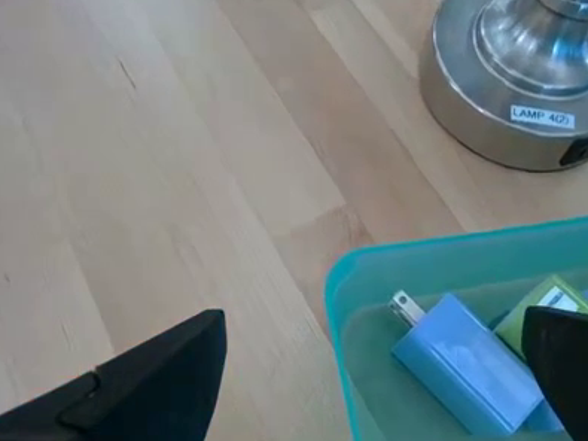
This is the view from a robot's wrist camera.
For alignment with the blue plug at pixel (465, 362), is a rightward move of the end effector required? Yep
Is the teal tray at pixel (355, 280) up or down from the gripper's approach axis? Down
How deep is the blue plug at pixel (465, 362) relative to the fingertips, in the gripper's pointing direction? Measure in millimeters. 69 millimeters
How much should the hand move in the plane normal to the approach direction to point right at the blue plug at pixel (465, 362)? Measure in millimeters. Right: 41 millimeters; down: 55 millimeters
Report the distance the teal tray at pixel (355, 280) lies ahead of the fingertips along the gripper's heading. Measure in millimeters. 96 millimeters
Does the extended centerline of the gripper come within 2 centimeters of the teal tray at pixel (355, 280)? Nope
